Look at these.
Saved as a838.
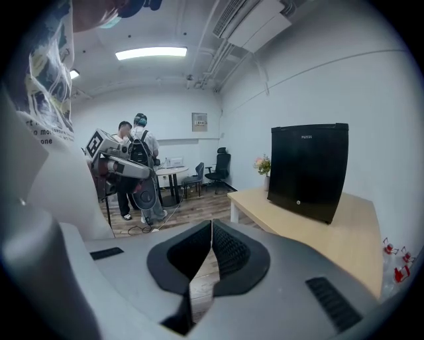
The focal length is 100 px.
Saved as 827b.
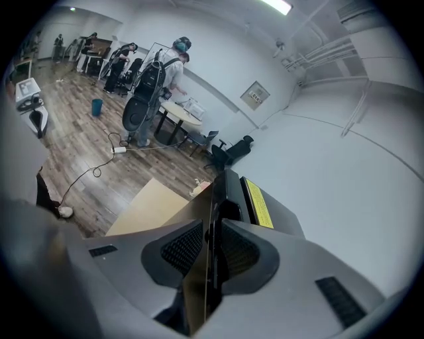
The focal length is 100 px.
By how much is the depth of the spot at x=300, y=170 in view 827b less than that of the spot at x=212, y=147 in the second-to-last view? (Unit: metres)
2.24m
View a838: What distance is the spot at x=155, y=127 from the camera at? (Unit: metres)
2.45m
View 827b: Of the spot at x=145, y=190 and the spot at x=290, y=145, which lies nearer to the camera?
the spot at x=145, y=190
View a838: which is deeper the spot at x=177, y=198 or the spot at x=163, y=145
the spot at x=163, y=145
